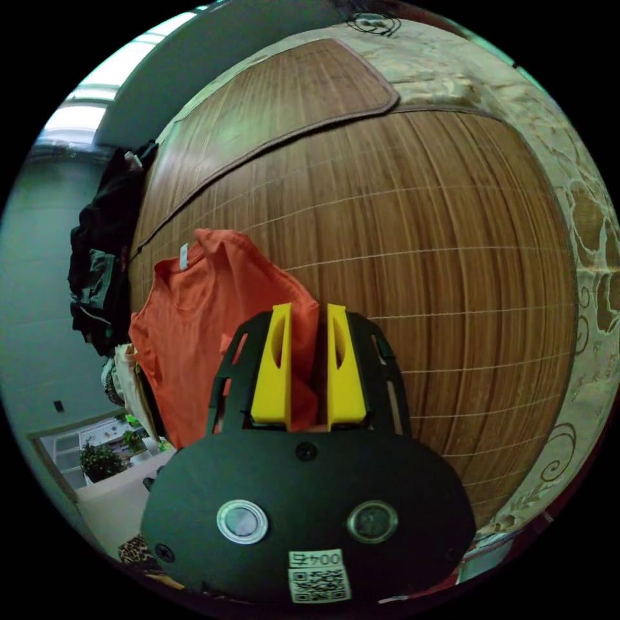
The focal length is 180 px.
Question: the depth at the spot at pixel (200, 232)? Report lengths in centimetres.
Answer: 20.6cm

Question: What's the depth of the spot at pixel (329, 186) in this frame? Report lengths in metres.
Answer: 0.170m

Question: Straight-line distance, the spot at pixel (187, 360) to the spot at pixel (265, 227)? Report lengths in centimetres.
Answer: 28.1cm

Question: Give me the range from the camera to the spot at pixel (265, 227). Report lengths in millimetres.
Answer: 204mm

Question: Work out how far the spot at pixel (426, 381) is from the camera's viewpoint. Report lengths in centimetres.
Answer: 14.6cm

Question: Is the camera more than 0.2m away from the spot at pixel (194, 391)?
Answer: Yes

